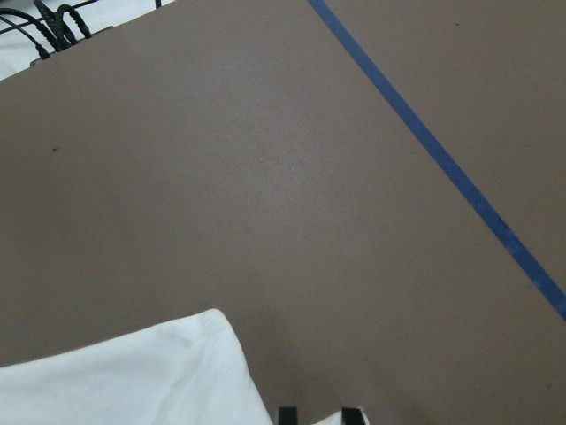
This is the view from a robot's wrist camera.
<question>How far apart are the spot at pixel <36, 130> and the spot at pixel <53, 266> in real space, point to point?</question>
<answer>Approx. 10.2 cm.</answer>
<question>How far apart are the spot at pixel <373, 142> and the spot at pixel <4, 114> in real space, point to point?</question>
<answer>Approx. 25.8 cm.</answer>
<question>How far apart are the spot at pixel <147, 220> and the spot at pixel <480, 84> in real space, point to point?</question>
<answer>Approx. 23.6 cm.</answer>
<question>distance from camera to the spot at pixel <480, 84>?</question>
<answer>Approx. 27.5 cm.</answer>
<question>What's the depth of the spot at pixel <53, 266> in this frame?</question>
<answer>Approx. 24.4 cm.</answer>
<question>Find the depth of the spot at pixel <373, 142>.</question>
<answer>Approx. 26.3 cm.</answer>
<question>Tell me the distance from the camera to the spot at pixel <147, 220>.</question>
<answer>Approx. 25.1 cm.</answer>
